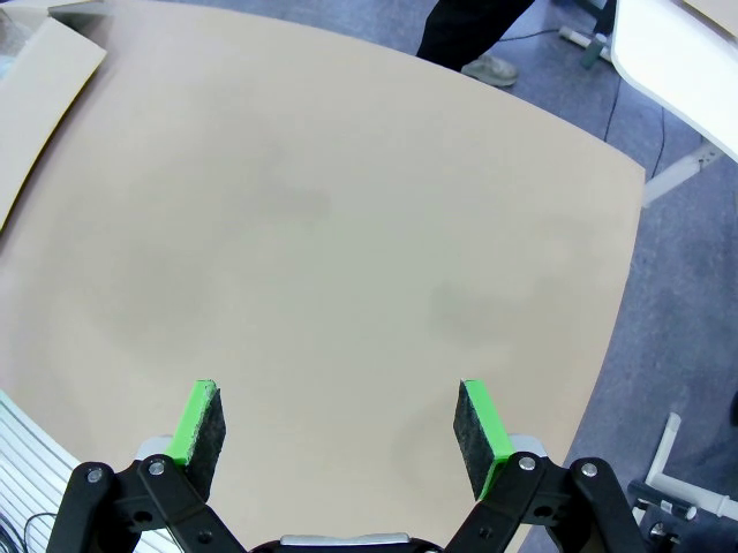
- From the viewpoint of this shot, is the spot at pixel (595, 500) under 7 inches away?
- yes
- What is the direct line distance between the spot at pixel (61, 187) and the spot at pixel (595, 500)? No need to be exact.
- 23 inches
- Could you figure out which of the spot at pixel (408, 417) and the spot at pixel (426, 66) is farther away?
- the spot at pixel (426, 66)
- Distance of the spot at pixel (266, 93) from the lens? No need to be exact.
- 17 inches
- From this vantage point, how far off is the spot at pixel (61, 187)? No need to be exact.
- 16 inches
